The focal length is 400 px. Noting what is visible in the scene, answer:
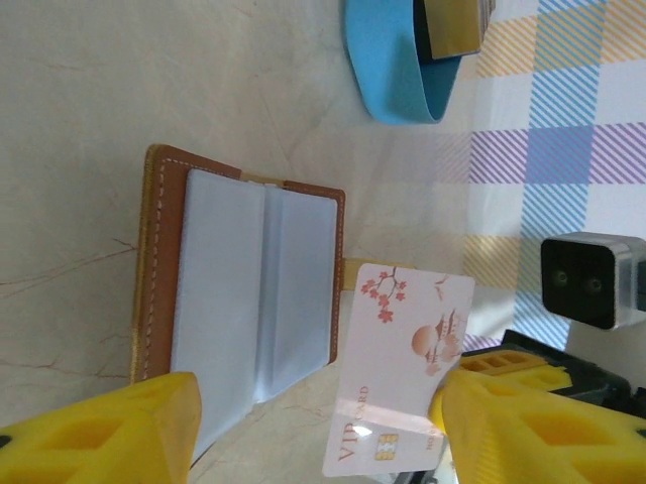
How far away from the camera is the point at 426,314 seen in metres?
0.158

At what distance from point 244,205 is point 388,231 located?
196 millimetres

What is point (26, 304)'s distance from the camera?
3.99 inches

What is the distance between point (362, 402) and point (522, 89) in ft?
2.165

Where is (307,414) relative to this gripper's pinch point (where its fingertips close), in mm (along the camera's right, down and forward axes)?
(-7, 67, 141)

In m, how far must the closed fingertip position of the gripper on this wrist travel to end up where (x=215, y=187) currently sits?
0.071

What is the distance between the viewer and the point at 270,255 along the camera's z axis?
173 mm

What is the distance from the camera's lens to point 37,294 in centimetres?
10.3

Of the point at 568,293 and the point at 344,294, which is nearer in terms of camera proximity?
the point at 568,293

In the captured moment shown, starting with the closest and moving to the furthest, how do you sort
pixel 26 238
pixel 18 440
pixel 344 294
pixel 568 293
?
pixel 18 440 → pixel 26 238 → pixel 568 293 → pixel 344 294

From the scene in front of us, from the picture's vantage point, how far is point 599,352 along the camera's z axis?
198mm

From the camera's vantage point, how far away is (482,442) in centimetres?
7.2

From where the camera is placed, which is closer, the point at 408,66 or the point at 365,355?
the point at 365,355

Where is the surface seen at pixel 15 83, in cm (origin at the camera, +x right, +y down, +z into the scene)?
(-7.3, -3.9, 9.5)

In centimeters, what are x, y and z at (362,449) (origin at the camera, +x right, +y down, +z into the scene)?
(1.8, 8.3, 15.9)

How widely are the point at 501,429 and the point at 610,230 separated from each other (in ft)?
2.196

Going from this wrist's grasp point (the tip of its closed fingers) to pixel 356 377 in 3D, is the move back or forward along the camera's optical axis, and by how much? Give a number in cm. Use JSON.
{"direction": "forward", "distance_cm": 6.1}

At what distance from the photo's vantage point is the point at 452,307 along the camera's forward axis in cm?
16.1

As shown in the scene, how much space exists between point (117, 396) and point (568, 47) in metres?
0.758

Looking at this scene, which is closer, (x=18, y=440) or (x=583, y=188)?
(x=18, y=440)

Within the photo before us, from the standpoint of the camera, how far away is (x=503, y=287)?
0.670 metres

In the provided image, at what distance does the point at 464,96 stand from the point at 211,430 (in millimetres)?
546

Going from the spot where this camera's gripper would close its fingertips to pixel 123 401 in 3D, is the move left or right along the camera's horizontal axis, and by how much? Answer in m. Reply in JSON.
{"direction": "left", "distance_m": 0.038}

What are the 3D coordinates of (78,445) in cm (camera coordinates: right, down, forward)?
(-4.3, 3.6, 7.1)

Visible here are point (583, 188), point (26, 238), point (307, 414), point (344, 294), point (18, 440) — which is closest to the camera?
point (18, 440)

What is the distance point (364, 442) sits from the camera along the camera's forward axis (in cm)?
15.8

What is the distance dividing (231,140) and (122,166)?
0.165ft
